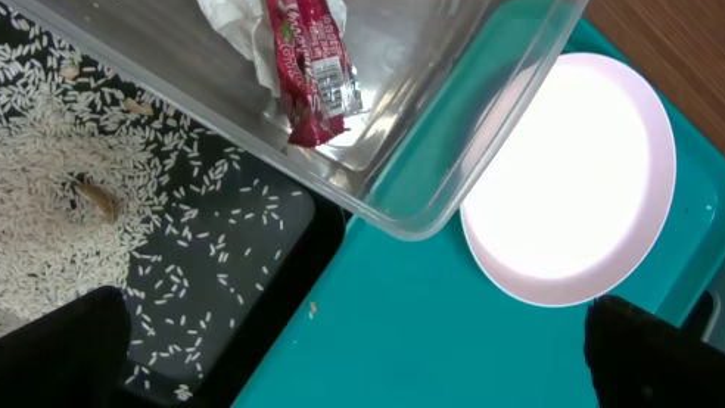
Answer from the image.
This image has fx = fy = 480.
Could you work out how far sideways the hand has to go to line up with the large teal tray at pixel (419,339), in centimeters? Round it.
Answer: Around 4 cm right.
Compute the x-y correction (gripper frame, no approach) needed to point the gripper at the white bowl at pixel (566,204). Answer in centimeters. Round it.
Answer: Go 16 cm right and 13 cm down.
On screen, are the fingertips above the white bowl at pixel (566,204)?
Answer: No.
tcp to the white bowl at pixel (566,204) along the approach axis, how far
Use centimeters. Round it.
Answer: Close to 24 cm.
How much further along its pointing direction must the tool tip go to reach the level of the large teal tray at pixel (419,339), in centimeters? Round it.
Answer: It's 18 cm.
